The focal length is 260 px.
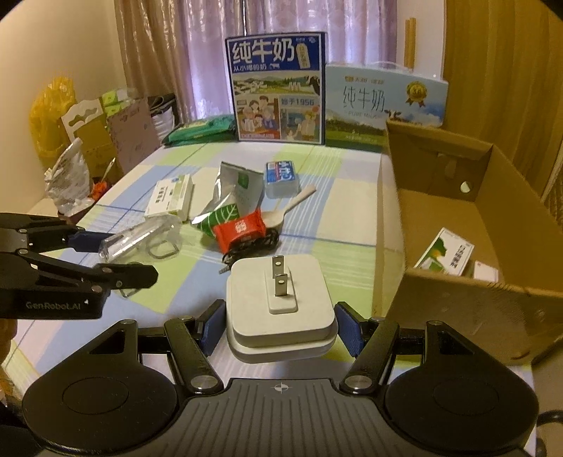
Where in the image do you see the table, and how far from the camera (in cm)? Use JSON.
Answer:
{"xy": [337, 246], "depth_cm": 35.7}

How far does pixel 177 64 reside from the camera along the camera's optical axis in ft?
4.201

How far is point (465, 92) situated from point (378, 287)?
2.083 ft

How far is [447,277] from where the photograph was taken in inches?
5.67

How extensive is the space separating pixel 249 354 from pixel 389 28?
60.33 inches

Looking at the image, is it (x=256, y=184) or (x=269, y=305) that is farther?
(x=256, y=184)

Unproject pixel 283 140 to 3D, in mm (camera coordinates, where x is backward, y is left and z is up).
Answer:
(-615, -7, 253)

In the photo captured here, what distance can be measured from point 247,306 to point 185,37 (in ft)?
5.788

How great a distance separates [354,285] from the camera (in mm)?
306

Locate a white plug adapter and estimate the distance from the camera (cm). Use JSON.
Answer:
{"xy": [280, 298], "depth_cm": 12.5}

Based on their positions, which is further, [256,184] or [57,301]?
[256,184]

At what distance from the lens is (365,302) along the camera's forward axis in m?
0.288

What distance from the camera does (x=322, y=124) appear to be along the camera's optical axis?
56.1cm

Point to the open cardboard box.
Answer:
(454, 225)

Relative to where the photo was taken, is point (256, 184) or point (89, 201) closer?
point (256, 184)

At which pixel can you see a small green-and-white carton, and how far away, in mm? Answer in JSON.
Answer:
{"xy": [444, 254], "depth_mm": 286}

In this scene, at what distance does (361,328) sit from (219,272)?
0.859ft

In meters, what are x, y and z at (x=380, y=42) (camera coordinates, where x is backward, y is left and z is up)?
(-0.999, -0.518, 1.047)

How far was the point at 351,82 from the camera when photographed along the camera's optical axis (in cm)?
46.9

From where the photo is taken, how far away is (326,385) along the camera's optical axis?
0.185ft

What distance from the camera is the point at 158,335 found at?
0.081 m
